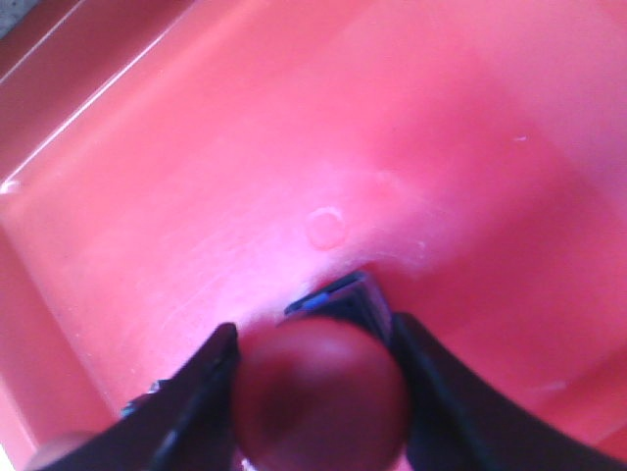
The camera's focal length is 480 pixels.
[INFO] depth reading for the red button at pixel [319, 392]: 8.9 centimetres
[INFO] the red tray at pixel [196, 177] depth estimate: 19.4 centimetres
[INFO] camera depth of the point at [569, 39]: 16.5 centimetres
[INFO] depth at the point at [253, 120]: 19.0 centimetres
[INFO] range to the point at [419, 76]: 17.6 centimetres
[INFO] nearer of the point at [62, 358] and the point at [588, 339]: the point at [588, 339]
